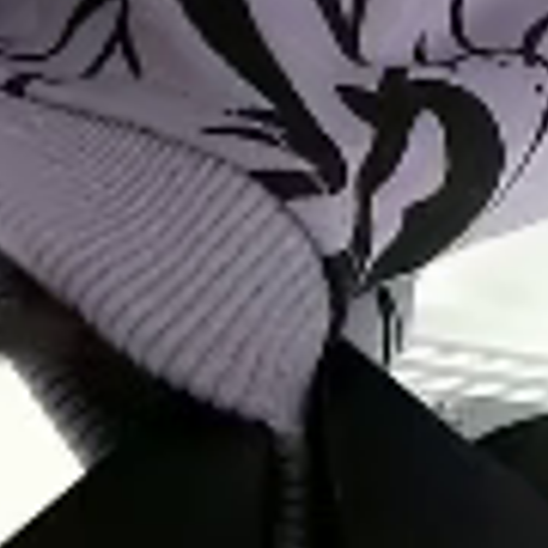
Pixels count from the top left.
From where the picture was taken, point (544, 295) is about 0.440 meters away.
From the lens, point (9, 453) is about 0.480 meters away.
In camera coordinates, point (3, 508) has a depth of 0.493 meters.
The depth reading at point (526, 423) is 0.460 meters.
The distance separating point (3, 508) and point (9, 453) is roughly 0.025 meters.
